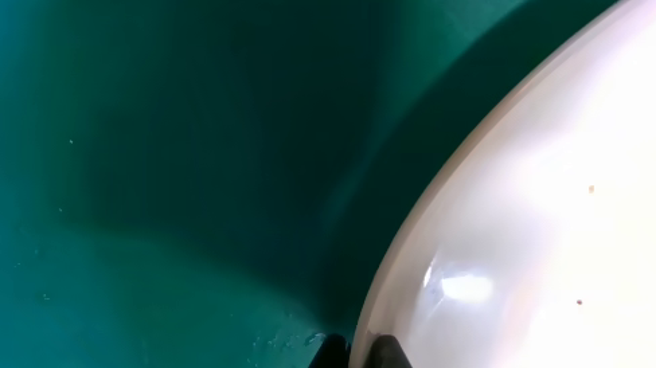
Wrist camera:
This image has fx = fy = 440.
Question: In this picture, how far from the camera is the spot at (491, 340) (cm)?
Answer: 9.9 centimetres

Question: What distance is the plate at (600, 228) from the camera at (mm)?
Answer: 91 millimetres

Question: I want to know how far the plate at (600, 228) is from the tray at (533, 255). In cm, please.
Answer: 1.6 centimetres

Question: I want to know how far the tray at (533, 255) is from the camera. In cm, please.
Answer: 9.2 centimetres

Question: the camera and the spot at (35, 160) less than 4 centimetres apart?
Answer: no

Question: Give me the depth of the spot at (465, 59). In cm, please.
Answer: 7.5 centimetres

